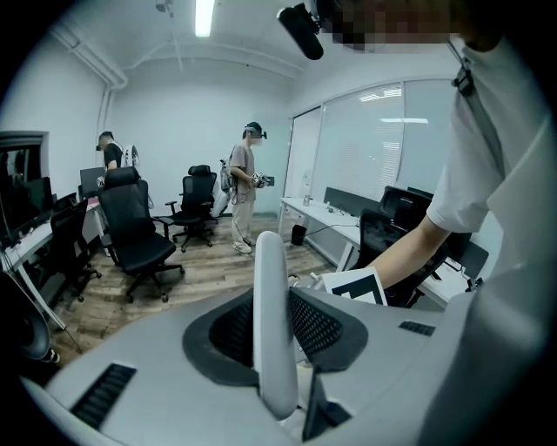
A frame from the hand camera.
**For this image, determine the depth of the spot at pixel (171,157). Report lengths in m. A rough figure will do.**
2.03 m

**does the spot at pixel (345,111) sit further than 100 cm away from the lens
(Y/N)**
Y

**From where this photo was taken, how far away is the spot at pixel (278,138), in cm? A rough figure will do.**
272 cm

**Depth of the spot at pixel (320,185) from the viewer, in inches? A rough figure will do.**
78 in

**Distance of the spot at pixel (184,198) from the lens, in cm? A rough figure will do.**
188 cm

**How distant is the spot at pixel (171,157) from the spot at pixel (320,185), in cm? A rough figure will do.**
284 cm

